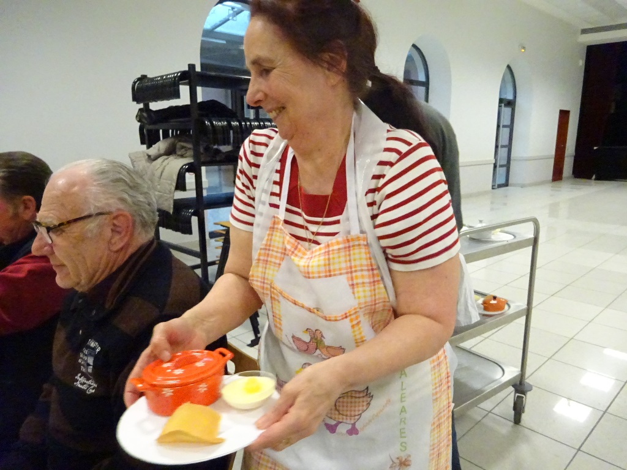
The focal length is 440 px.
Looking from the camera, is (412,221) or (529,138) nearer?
(412,221)

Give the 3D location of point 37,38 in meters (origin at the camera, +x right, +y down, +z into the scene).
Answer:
(-2.40, -1.71, 3.80)

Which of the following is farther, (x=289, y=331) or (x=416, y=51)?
(x=416, y=51)

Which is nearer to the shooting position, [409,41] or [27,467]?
[27,467]

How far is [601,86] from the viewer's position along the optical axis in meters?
12.6

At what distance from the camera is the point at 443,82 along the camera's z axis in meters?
8.45

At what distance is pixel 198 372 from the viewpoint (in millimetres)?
790

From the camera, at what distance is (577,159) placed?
13.4 meters

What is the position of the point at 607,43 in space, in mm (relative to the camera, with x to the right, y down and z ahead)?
(8244, -5379, 12250)

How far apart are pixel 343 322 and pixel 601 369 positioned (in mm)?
2600

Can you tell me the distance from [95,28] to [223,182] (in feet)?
6.03

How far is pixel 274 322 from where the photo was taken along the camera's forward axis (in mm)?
991

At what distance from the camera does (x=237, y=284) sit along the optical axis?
3.45 ft

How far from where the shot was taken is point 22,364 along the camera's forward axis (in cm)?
147

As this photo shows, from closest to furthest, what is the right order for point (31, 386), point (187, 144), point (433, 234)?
1. point (433, 234)
2. point (31, 386)
3. point (187, 144)

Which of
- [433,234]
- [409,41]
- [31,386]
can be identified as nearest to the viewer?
[433,234]

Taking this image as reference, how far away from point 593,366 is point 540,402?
62 cm

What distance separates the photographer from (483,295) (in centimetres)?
229

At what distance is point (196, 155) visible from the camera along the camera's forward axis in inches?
109

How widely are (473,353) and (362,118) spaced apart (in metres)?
1.93

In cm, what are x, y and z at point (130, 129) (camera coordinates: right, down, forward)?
(-188, -109, 449)

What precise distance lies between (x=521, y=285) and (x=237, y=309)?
381 centimetres

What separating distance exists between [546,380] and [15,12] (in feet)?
15.9
